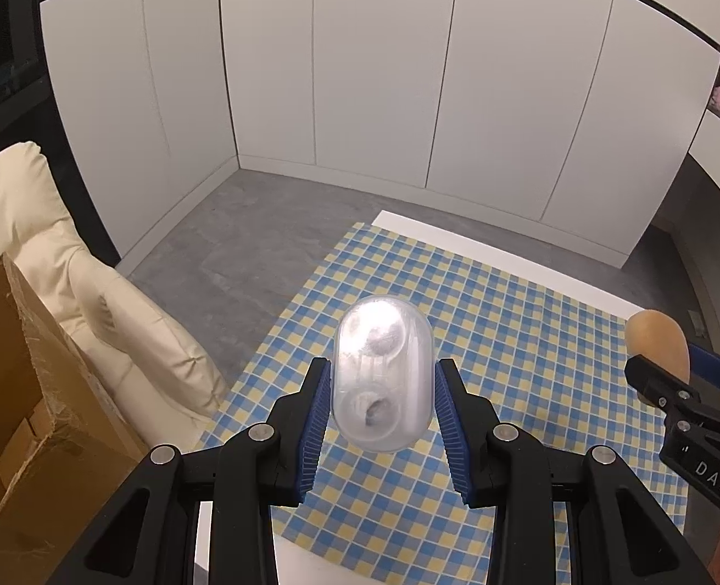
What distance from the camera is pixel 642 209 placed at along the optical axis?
90.5 centimetres

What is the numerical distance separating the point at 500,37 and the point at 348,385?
3.548ft

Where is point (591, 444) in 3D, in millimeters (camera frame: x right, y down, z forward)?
(260, 177, 290)

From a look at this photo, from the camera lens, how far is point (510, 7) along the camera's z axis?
25.22 inches

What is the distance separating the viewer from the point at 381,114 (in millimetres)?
1077

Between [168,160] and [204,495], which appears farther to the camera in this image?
[168,160]

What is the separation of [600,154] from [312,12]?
3.596ft

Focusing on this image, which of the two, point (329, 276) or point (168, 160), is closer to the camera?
point (329, 276)

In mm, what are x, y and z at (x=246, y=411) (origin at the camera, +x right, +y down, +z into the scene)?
(-119, 123, 323)

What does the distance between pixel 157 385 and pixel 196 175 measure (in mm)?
1164

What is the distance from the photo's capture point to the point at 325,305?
414 mm

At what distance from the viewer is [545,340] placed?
0.383 m

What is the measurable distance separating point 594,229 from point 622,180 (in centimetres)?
24.3

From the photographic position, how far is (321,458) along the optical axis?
29.6cm

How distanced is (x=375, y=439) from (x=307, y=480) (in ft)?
0.139

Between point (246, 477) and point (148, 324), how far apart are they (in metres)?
0.311

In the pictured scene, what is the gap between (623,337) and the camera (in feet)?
1.249

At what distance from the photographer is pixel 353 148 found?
1222 mm

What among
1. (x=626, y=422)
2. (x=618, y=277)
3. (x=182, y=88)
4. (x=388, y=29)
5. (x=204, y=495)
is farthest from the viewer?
(x=618, y=277)

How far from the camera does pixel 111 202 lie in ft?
2.892

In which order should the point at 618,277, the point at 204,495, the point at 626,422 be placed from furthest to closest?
the point at 618,277 > the point at 626,422 > the point at 204,495

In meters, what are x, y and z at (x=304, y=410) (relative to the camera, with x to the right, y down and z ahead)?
(-0.016, 0.034, 0.093)

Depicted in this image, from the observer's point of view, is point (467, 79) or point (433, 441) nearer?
point (433, 441)
